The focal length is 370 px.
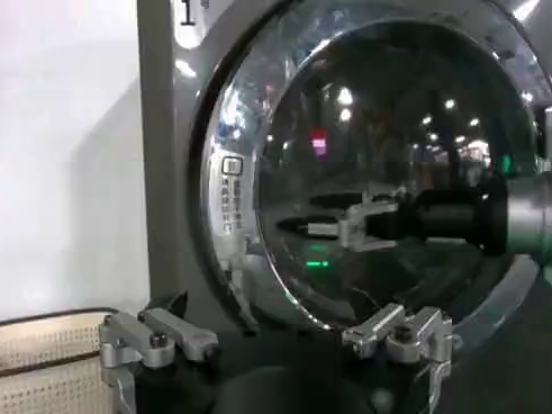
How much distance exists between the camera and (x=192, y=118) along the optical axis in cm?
47.4

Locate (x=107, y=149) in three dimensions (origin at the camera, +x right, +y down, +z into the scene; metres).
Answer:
(-0.562, -0.193, 1.204)

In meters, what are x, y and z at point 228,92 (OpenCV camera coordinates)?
(-0.059, -0.141, 0.458)

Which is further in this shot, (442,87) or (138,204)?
(138,204)

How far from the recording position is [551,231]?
287 millimetres

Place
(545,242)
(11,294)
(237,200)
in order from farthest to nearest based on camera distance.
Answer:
1. (11,294)
2. (237,200)
3. (545,242)

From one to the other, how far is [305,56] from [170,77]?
0.565ft

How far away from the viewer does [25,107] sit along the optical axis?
1134 mm

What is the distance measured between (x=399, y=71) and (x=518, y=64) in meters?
0.18

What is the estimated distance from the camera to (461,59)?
53.6 cm

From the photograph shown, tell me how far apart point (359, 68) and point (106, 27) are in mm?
1035

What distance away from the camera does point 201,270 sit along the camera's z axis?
49.3 cm

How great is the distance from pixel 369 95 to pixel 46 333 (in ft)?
3.05

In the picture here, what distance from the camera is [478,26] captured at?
0.54m

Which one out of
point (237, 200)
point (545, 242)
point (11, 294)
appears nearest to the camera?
point (545, 242)

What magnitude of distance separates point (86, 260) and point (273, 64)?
1.03 metres

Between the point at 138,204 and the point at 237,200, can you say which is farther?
the point at 138,204

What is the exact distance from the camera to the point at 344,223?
1.094 feet

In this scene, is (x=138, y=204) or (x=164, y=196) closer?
(x=164, y=196)

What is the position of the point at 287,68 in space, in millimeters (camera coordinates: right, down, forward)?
(13, -173, 467)

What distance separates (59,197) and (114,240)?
222 mm

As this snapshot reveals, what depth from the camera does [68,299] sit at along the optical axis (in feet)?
3.88

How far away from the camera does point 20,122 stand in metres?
1.13
